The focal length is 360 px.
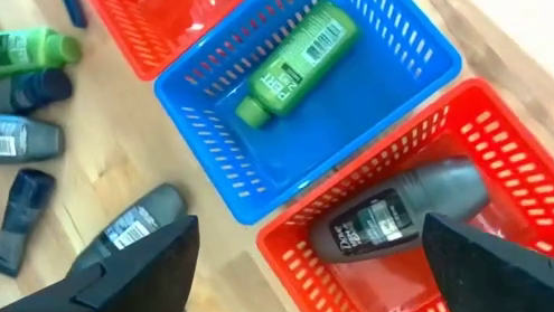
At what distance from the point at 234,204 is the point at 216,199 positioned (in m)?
0.070

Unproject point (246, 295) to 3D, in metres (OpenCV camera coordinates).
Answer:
(-0.023, 0.106, 0.271)

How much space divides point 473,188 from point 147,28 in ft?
0.858

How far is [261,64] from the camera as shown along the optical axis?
0.912ft

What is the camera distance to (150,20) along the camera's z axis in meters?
0.306

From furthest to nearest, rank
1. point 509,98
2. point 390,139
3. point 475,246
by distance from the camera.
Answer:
point 509,98, point 390,139, point 475,246

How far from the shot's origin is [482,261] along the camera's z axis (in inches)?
3.06

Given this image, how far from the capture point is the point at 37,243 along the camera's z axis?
32.8cm

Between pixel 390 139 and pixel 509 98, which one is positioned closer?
pixel 390 139

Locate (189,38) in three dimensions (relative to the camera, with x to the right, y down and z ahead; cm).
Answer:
(-7.0, -9.4, 29.8)

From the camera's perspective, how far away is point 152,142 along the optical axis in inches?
11.95

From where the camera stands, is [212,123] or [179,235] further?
[212,123]

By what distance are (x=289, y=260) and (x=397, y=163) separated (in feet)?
0.312

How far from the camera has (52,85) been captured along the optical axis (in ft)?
1.023

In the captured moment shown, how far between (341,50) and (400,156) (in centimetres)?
8.0

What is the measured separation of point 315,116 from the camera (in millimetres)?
265

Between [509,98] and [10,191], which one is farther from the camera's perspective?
[10,191]

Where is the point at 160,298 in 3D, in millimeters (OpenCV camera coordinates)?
(-26, 31, 79)

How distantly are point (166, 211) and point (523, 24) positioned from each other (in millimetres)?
277

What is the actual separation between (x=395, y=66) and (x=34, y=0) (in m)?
0.334

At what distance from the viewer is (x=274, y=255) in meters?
0.211

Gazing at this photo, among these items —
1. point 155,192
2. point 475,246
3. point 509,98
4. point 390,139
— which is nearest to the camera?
point 475,246

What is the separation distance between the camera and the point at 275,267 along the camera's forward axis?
209 mm
